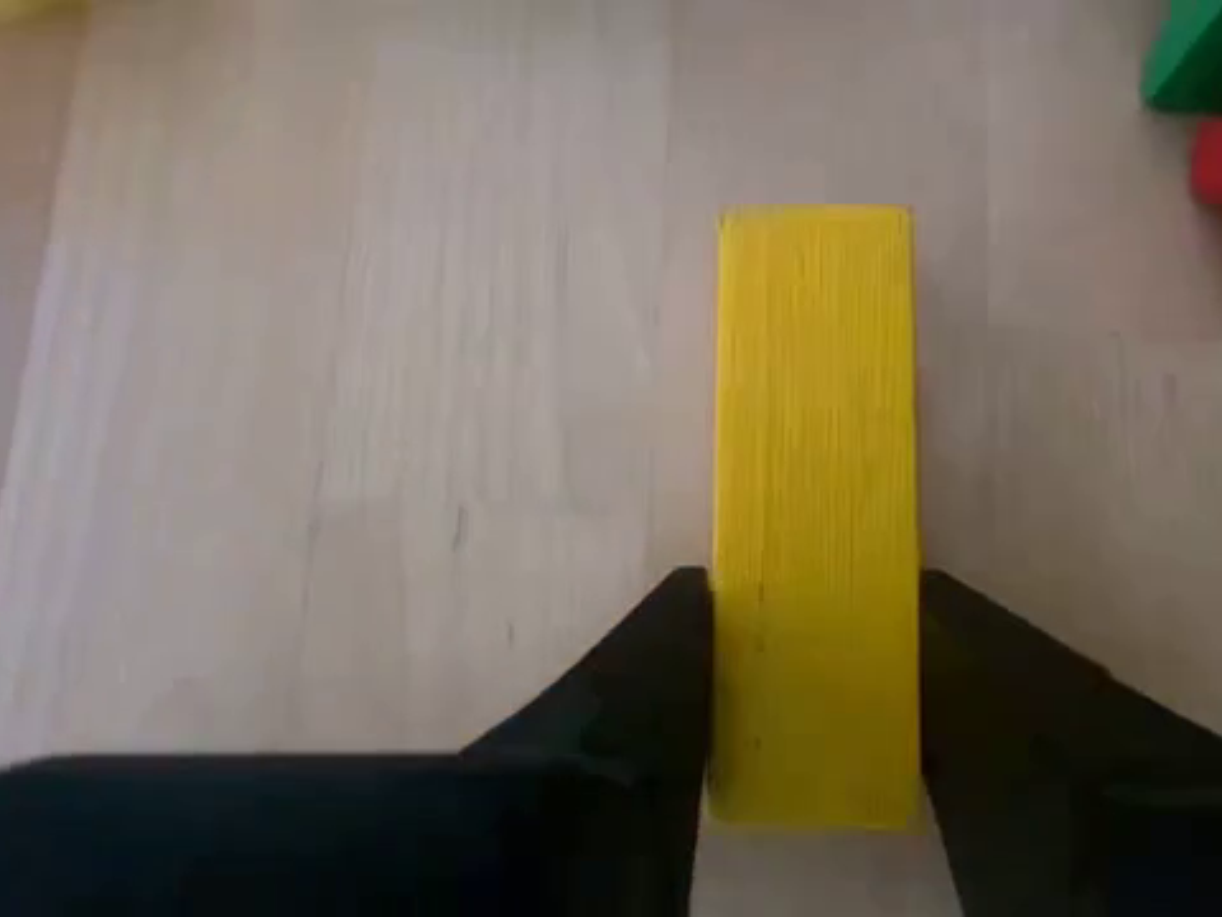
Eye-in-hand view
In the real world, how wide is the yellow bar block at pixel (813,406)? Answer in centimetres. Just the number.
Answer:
2.3
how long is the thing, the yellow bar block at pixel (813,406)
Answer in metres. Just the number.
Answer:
0.071
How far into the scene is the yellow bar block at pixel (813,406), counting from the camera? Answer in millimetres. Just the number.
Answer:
97
